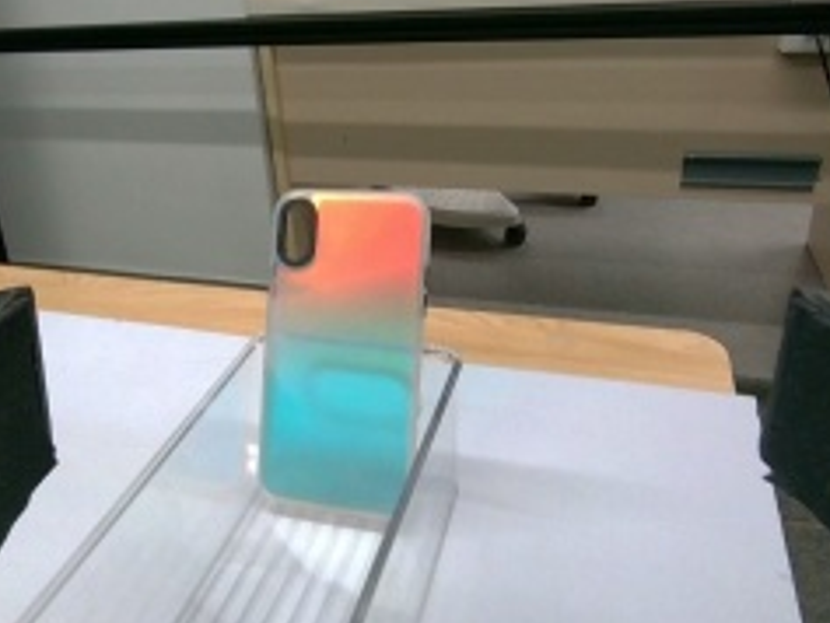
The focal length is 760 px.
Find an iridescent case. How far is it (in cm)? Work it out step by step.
Position in the image: (348, 355)
Edges: (332, 509), (354, 195)
Span in pixels = √((354 - 332)² + (509 - 195)²) = 315 px
Real span ≈ 14.3 cm
Depth = focal length · real span / span in pixels = 760 · 14.3 / 315 = 34.5 cm
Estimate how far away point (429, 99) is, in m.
1.476
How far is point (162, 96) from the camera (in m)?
1.641
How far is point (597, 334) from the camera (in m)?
0.504
